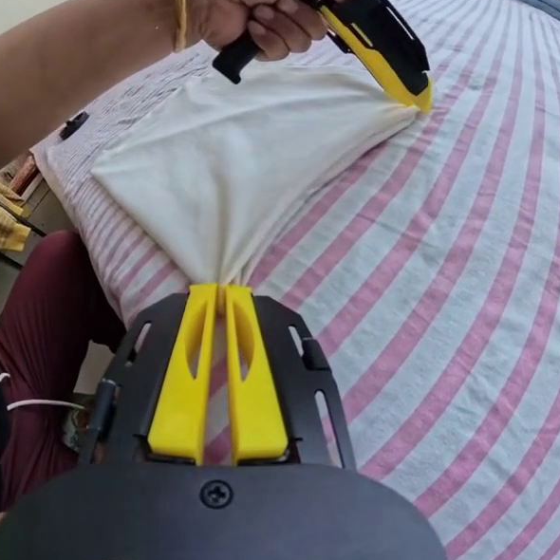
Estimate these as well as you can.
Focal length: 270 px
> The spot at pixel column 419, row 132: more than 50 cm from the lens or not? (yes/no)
No.
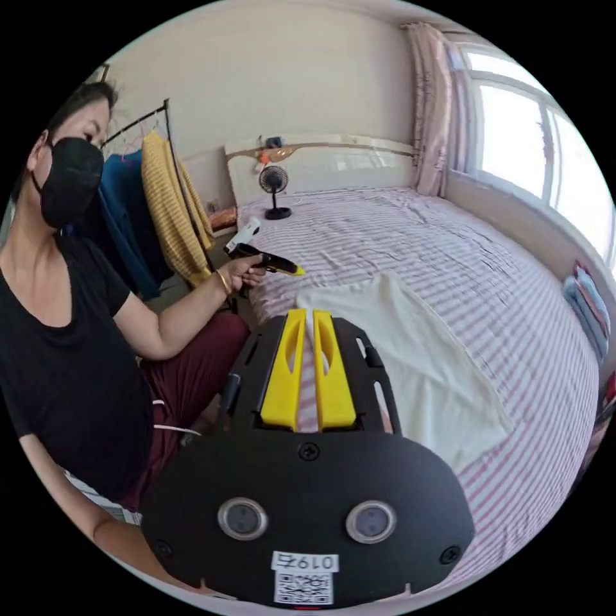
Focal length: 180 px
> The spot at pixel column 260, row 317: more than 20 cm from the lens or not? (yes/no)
Yes.
